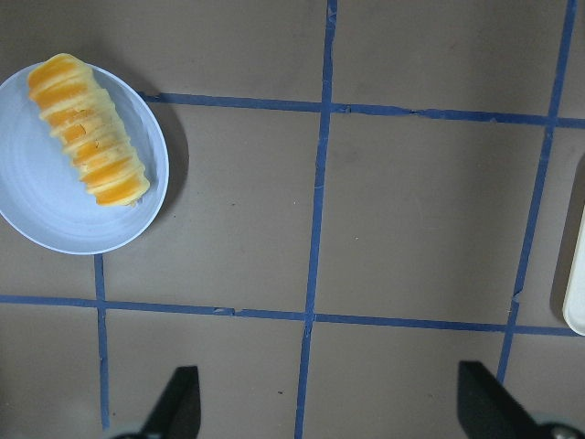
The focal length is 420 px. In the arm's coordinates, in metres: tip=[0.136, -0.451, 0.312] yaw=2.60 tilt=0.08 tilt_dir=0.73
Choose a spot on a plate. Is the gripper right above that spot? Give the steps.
Plate: pixel (46, 201)
Going straight down, the gripper lands at: (312, 222)
Offset right in the image ≈ -0.296 m
Offset up in the image ≈ 0.028 m
Image right, in the arm's axes = (cos(yaw), sin(yaw)) = (cos(2.60), sin(2.60)) = (-0.857, 0.516)
Image up, in the arm's axes = (-sin(yaw), cos(yaw)) = (-0.516, -0.857)
Move = offset right × image right + offset up × image up = -0.296 × (-0.857, 0.516) + 0.028 × (-0.516, -0.857) = (0.239, -0.177) m
Target = tip + move = (0.136, -0.451) + (0.239, -0.177) = (0.375, -0.628) m
Length of the move = √(0.239² + (-0.177)²) = 0.297 m
Lined up (within 0.02 m)? 0.297 ≥ 0.02, so no
